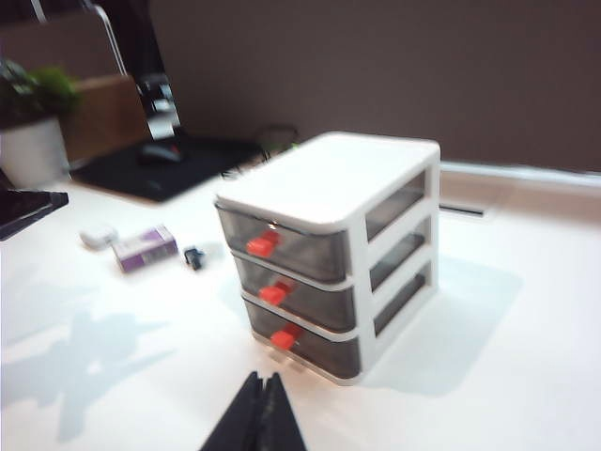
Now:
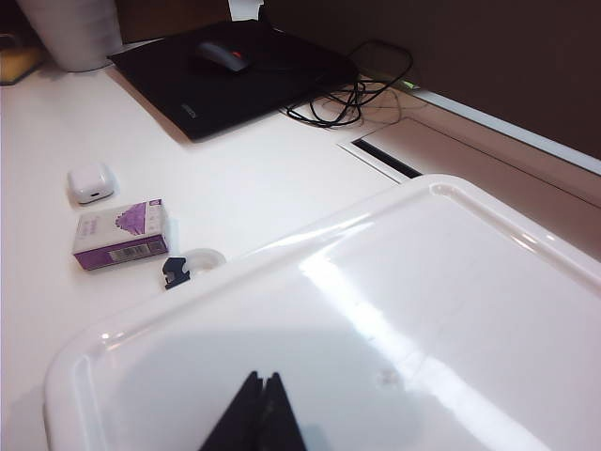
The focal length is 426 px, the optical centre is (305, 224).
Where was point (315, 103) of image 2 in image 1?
[239, 166]
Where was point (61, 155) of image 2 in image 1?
[56, 234]
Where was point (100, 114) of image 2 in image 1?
[70, 207]
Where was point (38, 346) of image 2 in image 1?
[117, 310]
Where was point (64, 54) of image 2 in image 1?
[22, 174]
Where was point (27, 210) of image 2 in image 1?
[52, 264]
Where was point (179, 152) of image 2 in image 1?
[154, 211]
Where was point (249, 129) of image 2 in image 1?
[199, 190]
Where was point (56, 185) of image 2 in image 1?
[66, 248]
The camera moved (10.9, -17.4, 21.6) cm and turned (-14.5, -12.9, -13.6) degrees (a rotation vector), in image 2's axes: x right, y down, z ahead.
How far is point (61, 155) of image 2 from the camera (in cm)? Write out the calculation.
In image 1: (56, 234)
Lens distortion: small
Corrected for the turn = (56, 234) rotated by (14.5, 12.9, 13.6) degrees = (180, 84)
Parallax in x = 180 - 61 = 119 px
Pixels from centre = 180 - 305 = -125 px
Depth = (focal length * move right - pixels from centre * move ahead) / parallax = (426 * 10.9 - (-125) * 21.6) / 119 = (4643.4 - (-2700)) / 119 = 7343.4 / 119 = 61.7 cm
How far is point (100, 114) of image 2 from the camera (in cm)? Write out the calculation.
In image 1: (70, 207)
Lens distortion: small
Corrected for the turn = (70, 207) rotated by (14.5, 12.9, 13.6) degrees = (196, 60)
Parallax in x = 196 - 100 = 96 px
Pixels from centre = 196 - 305 = -109 px
Depth = (focal length * move right - pixels from centre * move ahead) / parallax = (426 * 10.9 - (-109) * 21.6) / 96 = (4643.4 - (-2354.4)) / 96 = 6997.8 / 96 = 72.9 cm
